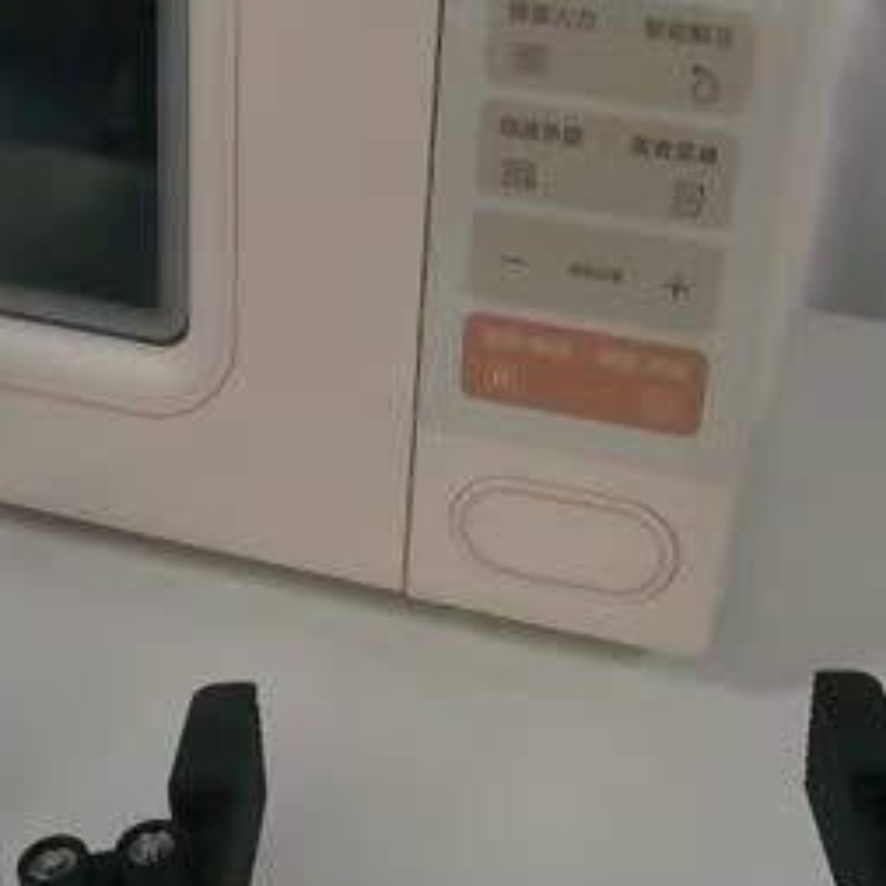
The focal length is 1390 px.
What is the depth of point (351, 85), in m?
0.31
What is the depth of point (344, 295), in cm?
33.8
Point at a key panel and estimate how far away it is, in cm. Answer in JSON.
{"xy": [604, 257], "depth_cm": 31.4}
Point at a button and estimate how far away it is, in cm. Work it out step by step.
Pixel: (569, 534)
Edge pixels: (449, 519), (677, 559)
Size in the image = √((677 - 449)² + (559 - 519)²) = 231 px
Real size ≈ 5.8 cm
Depth = focal length × real size / size in the image = 1390 × 5.8 / 231 = 34.9 cm
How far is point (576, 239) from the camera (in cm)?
31.3
